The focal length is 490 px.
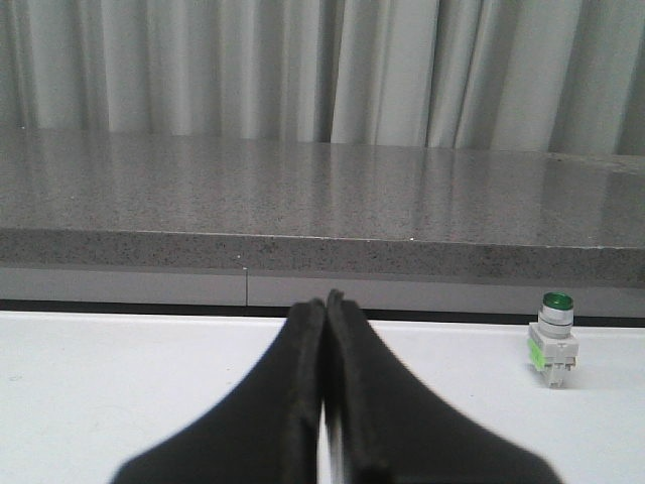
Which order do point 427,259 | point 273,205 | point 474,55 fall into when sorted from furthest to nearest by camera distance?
point 474,55 > point 273,205 > point 427,259

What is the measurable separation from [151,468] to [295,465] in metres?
0.017

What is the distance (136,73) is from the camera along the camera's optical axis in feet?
3.588

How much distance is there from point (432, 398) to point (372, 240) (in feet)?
1.447

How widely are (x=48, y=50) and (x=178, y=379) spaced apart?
0.917 m

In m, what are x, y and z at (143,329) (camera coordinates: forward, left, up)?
(0.512, 0.185, -0.113)

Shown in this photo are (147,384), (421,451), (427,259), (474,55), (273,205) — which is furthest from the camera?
(474,55)

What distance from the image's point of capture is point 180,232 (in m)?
0.512

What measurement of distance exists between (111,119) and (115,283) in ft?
2.221

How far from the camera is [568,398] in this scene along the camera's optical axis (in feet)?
1.403

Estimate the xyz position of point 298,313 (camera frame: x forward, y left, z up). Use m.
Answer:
(0.112, 0.006, -0.021)

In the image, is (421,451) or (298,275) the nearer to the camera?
(421,451)

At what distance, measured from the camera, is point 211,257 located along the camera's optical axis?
20.46 inches

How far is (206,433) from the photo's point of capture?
6.6 cm

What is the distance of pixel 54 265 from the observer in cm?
52.3

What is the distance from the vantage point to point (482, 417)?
0.402m

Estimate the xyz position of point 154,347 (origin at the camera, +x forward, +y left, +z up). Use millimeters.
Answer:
(480, 163, -123)

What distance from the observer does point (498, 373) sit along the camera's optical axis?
18.16 inches

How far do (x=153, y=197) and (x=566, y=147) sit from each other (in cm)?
98.1

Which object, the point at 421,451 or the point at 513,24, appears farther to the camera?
the point at 513,24

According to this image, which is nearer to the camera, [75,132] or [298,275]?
[298,275]

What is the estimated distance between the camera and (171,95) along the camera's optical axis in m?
1.098

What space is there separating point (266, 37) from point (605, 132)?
0.805 meters
